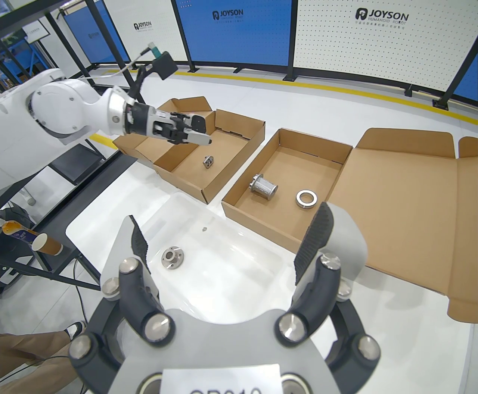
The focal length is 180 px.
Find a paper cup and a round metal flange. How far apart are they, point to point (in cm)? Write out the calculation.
Paper cup: pixel (43, 244), depth ≈ 62.2 cm
Round metal flange: pixel (173, 256), depth ≈ 41.9 cm
Offset in the image plane ≈ 54.3 cm
Depth offset = 62.2 - 41.9 = 20.3 cm
Distance = sqrt(offset in the image plane^2 + depth offset^2) = sqrt(54.3^2 + 20.3^2) = 58.0 cm
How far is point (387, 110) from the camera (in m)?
1.029
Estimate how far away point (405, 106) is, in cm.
104.4
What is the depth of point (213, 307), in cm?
36.4
